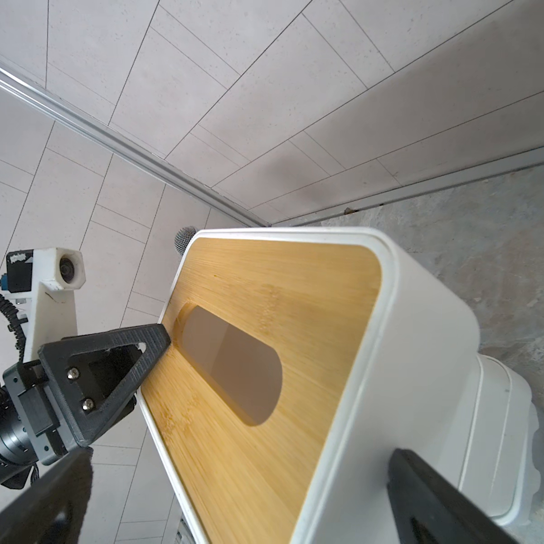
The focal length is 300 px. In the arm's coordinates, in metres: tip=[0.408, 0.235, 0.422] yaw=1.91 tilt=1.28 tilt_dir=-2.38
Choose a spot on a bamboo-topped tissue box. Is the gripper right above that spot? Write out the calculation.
Bamboo-topped tissue box: pixel (289, 292)
Going straight down, the gripper lands at: (278, 466)
Error right in the picture ≈ 0.014 m
Error up in the picture ≈ 0.058 m
Picture right, in the arm's axes = (cos(yaw), sin(yaw)) = (cos(1.91), sin(1.91)) = (-0.333, 0.943)
Picture up, in the arm's axes = (-sin(yaw), cos(yaw)) = (-0.943, -0.333)
Move = error right × picture right + error up × picture up = 0.014 × (-0.333, 0.943) + 0.058 × (-0.943, -0.333) = (-0.059, -0.006) m
Goal = tip + move = (0.408, 0.235) + (-0.059, -0.006) = (0.349, 0.229) m
Length of the move = √((-0.059)² + (-0.006)²) = 0.059 m
Lined up (within 0.02 m)? 0.059 ≥ 0.02, so no
